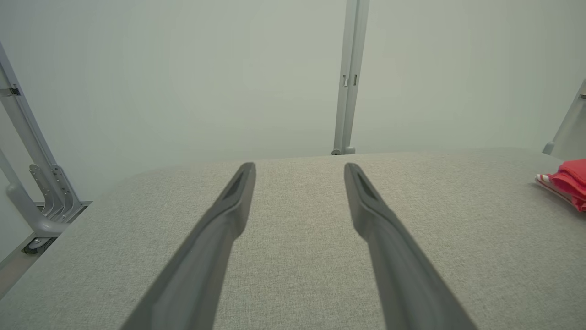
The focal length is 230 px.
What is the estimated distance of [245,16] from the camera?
2.009ft

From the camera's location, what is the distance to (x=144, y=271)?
10.06 inches

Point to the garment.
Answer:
(566, 184)

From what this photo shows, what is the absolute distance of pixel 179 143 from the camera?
0.76 meters

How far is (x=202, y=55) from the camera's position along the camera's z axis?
25.41 inches

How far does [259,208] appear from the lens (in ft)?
1.13

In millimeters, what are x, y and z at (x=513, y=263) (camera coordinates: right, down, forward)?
(269, 130, 258)

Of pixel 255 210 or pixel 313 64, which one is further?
pixel 313 64

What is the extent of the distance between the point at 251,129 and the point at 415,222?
1.908 ft

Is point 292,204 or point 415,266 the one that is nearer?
point 415,266

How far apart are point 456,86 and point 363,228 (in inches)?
36.66

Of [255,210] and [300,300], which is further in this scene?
[255,210]

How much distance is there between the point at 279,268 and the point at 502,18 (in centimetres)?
100.1

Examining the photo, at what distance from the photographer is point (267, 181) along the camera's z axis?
41.4cm

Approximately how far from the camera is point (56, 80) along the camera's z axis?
625 mm

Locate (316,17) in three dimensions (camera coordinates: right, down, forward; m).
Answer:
(0.066, -0.402, 0.633)

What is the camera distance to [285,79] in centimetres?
70.3

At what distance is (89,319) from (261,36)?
0.68 m
